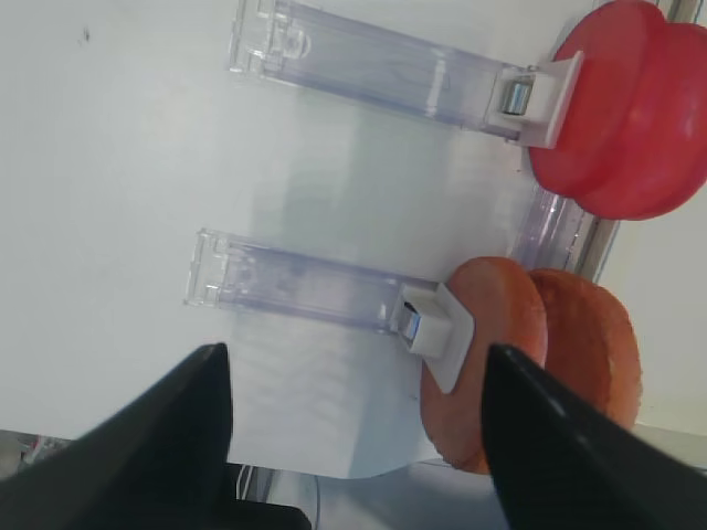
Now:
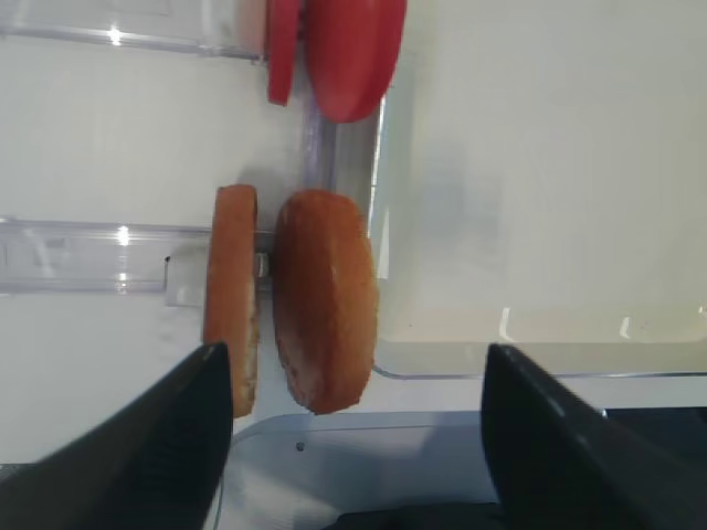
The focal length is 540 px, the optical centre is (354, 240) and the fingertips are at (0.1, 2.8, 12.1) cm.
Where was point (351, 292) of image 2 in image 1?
[623, 385]
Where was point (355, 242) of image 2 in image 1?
[627, 337]
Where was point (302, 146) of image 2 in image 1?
[528, 218]
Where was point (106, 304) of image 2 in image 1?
[328, 333]
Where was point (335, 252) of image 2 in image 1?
[611, 345]
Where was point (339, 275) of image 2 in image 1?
[615, 368]
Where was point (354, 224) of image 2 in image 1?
[623, 319]
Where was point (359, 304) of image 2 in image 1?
[628, 396]
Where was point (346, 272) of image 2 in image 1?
[620, 365]
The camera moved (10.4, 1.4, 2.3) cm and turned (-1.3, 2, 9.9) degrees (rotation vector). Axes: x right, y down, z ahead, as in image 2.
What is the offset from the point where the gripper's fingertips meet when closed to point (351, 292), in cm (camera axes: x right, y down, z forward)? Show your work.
Match in image 1: (623, 385)
Lens distortion: small
Corrected for the turn = (623, 385) rotated by (1.3, -2, -9.9) degrees = (618, 324)
Disparity in x = 618 - 351 = 267 px
Pixels from centre = 618 - 354 = 264 px
Depth = (focal length · move right - pixels from centre · move ahead) / disparity = (540 · 10.4 - 264 · 2.3) / 267 = (5616 - 607.2) / 267 = 5008.8 / 267 = 18.8 cm
Right of the camera = (x - centre x) · depth / focal length = (351 - 354) · 18.8 / 540 = -0.1 cm
Down from the camera = (y - centre y) · depth / focal length = (292 - 240) · 18.8 / 540 = 1.8 cm
Offset = (right, down, depth) - fingertips = (-0.1, 1.8, 18.8) - (0.1, 2.8, 12.1) = (-0.2, -1.0, 6.7) cm
Is that point where the fingertips would close? no
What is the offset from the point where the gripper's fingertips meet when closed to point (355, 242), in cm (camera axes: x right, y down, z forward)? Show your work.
Match in image 1: (627, 337)
Lens distortion: small
Corrected for the turn = (627, 337) rotated by (1.3, -2, -9.9) degrees = (614, 277)
Disparity in x = 614 - 355 = 259 px
Pixels from centre = 614 - 354 = 260 px
Depth = (focal length · move right - pixels from centre · move ahead) / disparity = (540 · 10.4 - 260 · 2.3) / 259 = (5616 - 598) / 259 = 5018 / 259 = 19.4 cm
Right of the camera = (x - centre x) · depth / focal length = (355 - 354) · 19.4 / 540 = 0.0 cm
Down from the camera = (y - centre y) · depth / focal length = (242 - 240) · 19.4 / 540 = 0.1 cm
Offset = (right, down, depth) - fingertips = (0.0, 0.1, 19.4) - (0.1, 2.8, 12.1) = (-0.1, -2.7, 7.3) cm
Is that point where the fingertips would close? no
